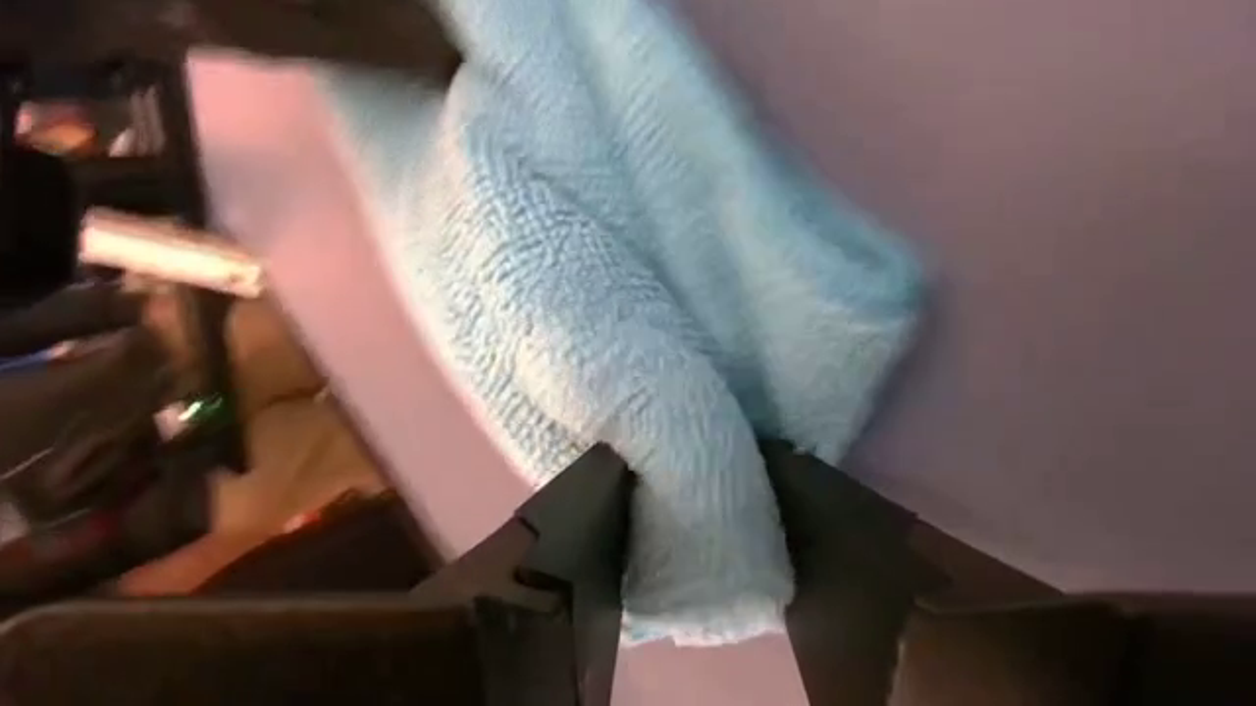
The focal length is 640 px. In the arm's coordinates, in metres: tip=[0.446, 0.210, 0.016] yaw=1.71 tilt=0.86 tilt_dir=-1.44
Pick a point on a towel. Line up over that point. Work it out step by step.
Towel: pixel (660, 301)
Where the gripper would land: (692, 463)
Gap right in the picture: about -0.012 m
Gap up in the picture: about 0.026 m
Picture right, in the arm's axes = (cos(yaw), sin(yaw)) = (cos(1.71), sin(1.71)) = (-0.139, 0.990)
Picture up, in the arm's axes = (-sin(yaw), cos(yaw)) = (-0.990, -0.139)
Move = gap right * picture right + gap up * picture up = -0.012 * (-0.139, 0.990) + 0.026 * (-0.990, -0.139) = (-0.024, -0.015) m
Target = tip + move = (0.446, 0.210) + (-0.024, -0.015) = (0.422, 0.195) m
Distance to move = sqrt((-0.024)^2 + (-0.015)^2) = 0.028 m
Already lined up (within 0.02 m)? 0.028 >= 0.02, so no
